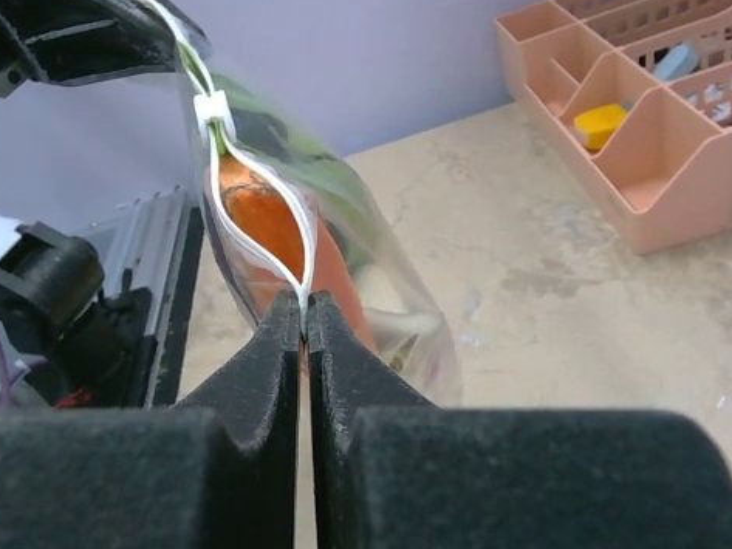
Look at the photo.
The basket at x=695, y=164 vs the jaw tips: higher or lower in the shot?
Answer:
Higher.
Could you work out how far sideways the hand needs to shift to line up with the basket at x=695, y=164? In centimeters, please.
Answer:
Right: 26.8 centimeters.
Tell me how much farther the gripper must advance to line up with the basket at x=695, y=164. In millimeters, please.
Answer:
216 millimeters.
